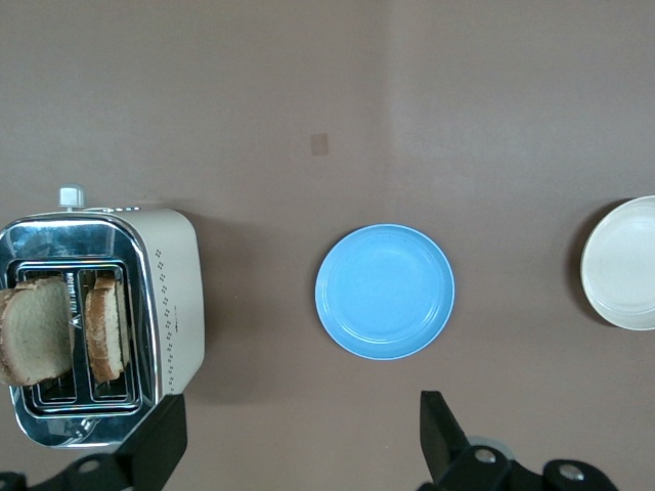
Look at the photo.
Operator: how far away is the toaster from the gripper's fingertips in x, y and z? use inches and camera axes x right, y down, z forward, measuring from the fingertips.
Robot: (-7.0, -2.5, 8.9)
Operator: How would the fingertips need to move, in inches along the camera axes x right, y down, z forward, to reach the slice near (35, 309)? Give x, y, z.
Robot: (-10.8, -0.2, 8.4)
